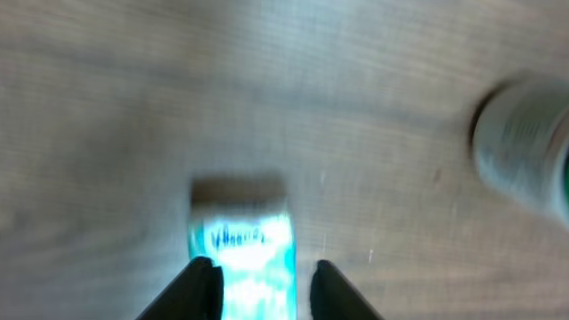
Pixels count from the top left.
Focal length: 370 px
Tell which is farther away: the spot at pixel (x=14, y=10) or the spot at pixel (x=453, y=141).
the spot at pixel (x=453, y=141)
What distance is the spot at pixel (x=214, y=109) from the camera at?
around 0.185 metres
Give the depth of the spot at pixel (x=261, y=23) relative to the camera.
around 0.176 metres
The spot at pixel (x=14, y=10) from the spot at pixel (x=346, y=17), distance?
around 0.156 metres
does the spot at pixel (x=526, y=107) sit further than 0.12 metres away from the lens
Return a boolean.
true
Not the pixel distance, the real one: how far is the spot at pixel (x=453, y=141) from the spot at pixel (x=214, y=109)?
around 0.133 metres
